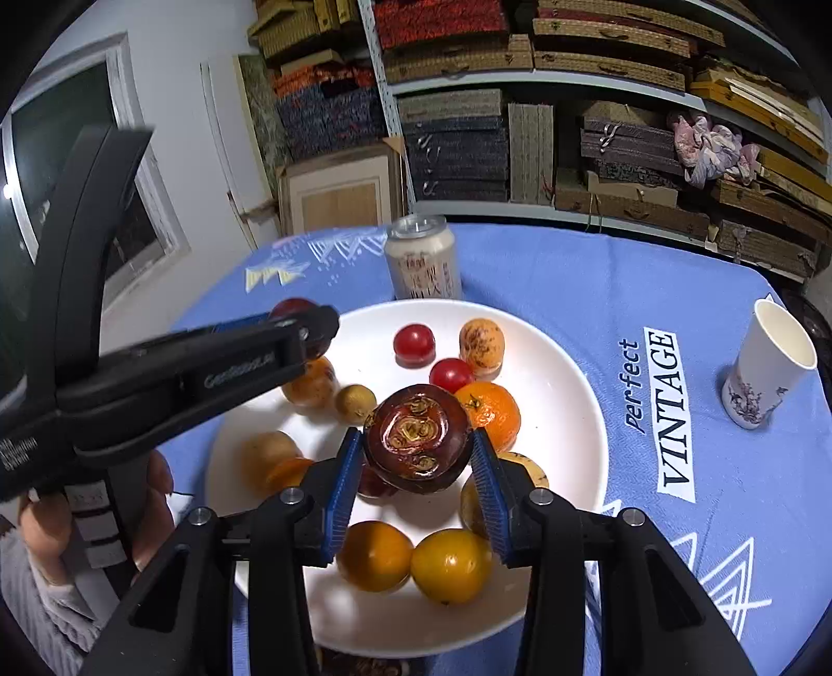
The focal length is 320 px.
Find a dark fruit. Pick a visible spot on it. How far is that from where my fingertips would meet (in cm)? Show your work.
Where the fingertips would meet: pixel (420, 443), depth ≈ 12.9 cm
Dark fruit: pixel (417, 437), depth ≈ 10.8 cm
Ahead = object depth - fingertip depth = 10.8 - 12.9 = -2.1 cm
Right of the fingertips ≈ -0.1 cm
Down from the fingertips ≈ -0.8 cm
Distance = sqrt(ahead^2 + right^2 + down^2) = sqrt((-2.1)^2 + (-0.1)^2 + (-0.8)^2) = 2.2 cm
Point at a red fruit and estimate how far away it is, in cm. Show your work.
Position in the image: (414, 346)
Opposite edges: (414, 324), (414, 367)
Apparent span = 367 - 324 = 43 px
Actual span ≈ 3.3 cm
Depth = focal length * actual span / apparent span = 320 * 3.3 / 43 = 24.6 cm
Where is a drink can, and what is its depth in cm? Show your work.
Position in the image: (420, 247)
Opposite edges: (388, 263), (455, 254)
Apparent span = sqrt((455 - 388)^2 + (263 - 254)^2) = 68 px
Actual span ≈ 5.9 cm
Depth = focal length * actual span / apparent span = 320 * 5.9 / 68 = 27.8 cm
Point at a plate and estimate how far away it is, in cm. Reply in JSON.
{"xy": [561, 435], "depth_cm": 17.7}
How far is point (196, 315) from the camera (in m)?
0.413
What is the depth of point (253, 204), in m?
1.228
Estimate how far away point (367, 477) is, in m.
0.159
